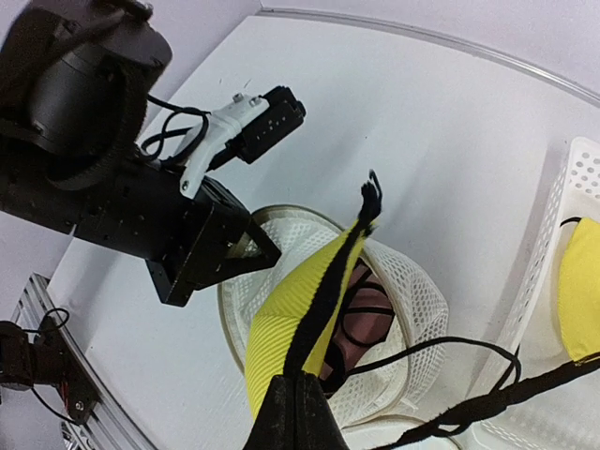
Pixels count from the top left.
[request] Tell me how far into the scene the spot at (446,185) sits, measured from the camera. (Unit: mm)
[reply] 334
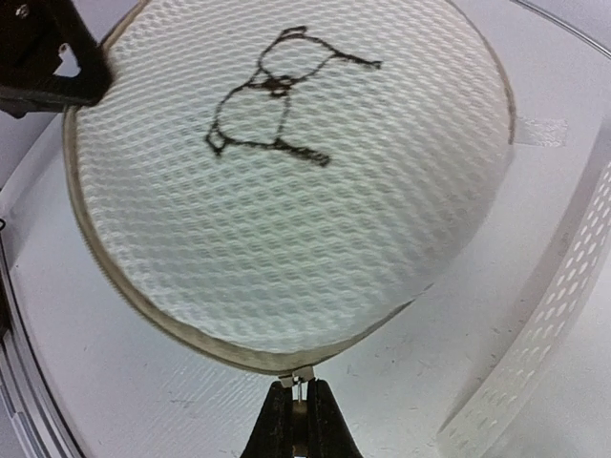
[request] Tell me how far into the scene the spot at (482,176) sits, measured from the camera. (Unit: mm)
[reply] 89
